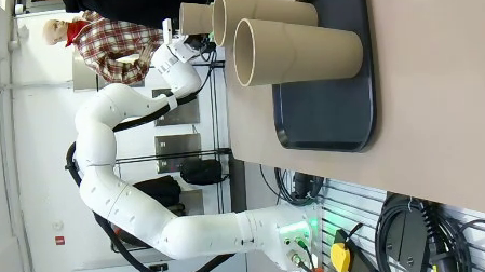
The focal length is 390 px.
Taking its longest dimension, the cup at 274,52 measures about 0.174m.
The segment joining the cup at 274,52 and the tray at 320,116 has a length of 0.214m.
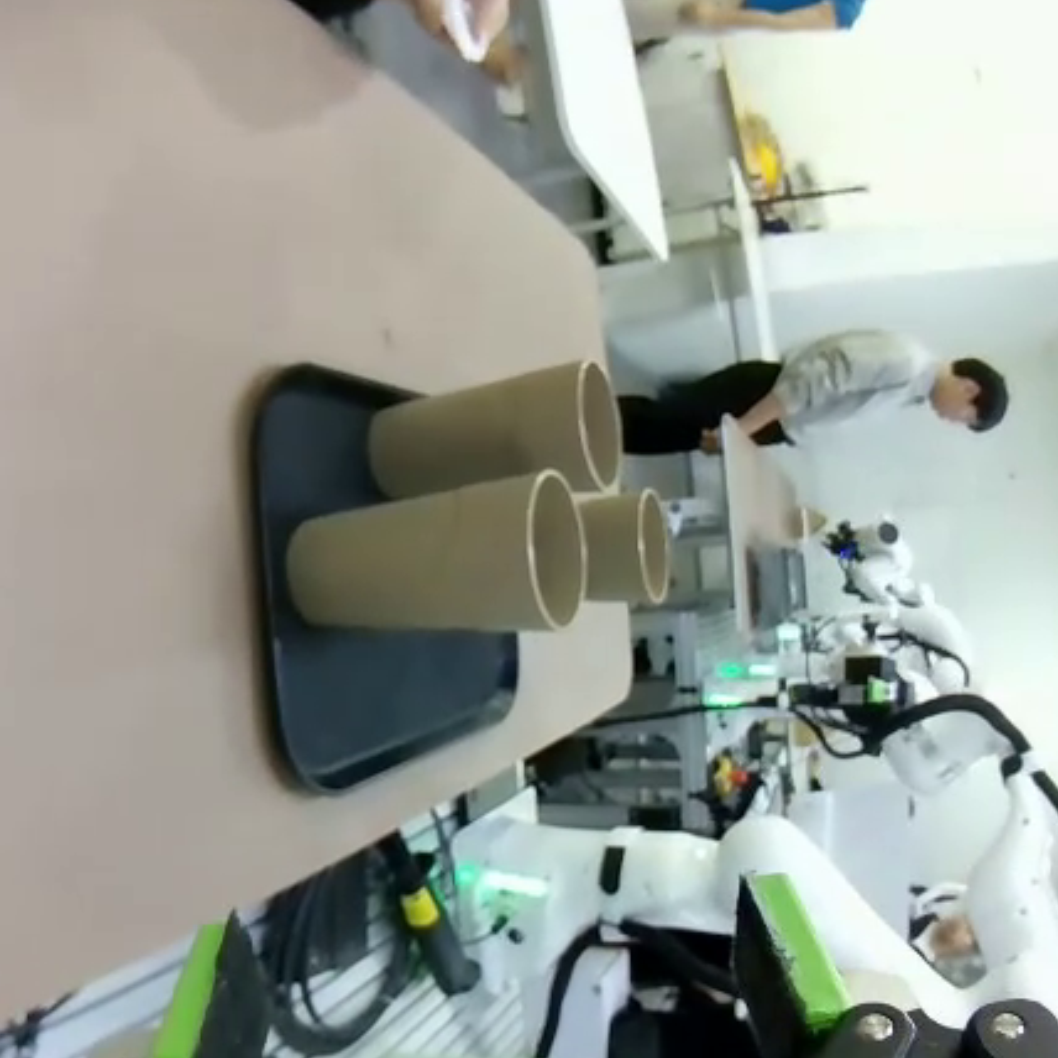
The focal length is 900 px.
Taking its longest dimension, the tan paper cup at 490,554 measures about 0.172m.
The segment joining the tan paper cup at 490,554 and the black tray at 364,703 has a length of 0.184m.
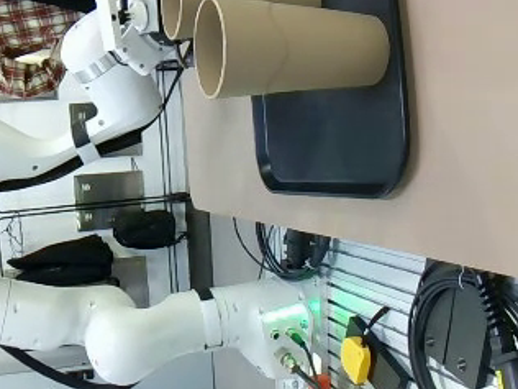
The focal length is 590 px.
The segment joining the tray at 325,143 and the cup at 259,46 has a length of 0.211m.
